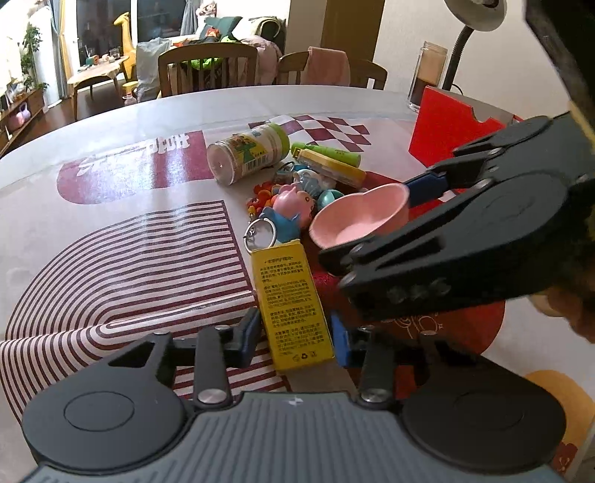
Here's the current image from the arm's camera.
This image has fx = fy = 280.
* **camera-to-point at (457, 80) distance (centimetres):** 70.2
* **proximity winner the point at (124, 157) vs the point at (291, 223):** point at (291, 223)
* **the point at (291, 223) / the point at (124, 157) distance (centimetres):** 25.2
* **the point at (466, 76) rearward offset from the point at (105, 171) (centimetres):** 39.0
* **the point at (252, 73) vs the point at (172, 121) closest:** point at (172, 121)
* **direct distance the point at (252, 73)–the point at (105, 171) (centimetres):** 108.0
* **the point at (172, 121) / the point at (466, 76) distance (centimetres):** 89.9
